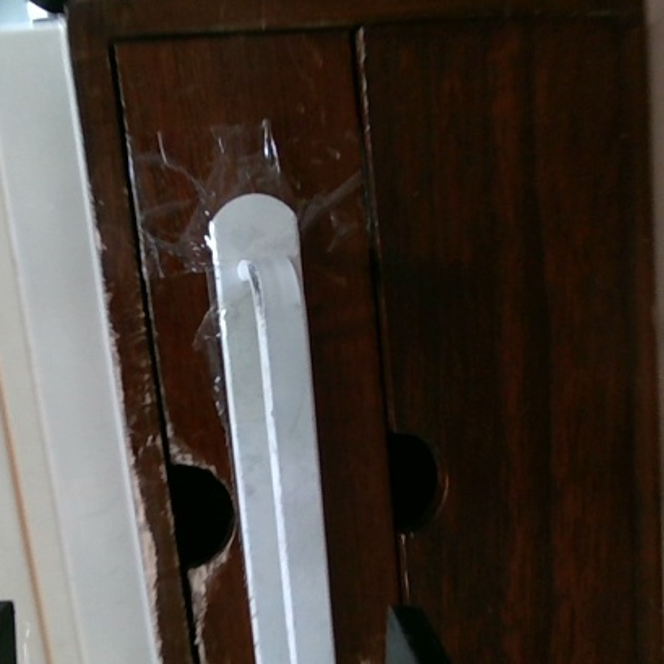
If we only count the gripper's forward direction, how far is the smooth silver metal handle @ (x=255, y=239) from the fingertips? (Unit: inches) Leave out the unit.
2.3
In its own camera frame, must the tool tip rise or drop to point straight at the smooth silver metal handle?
up
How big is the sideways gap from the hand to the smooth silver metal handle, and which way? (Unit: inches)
right by 0.6
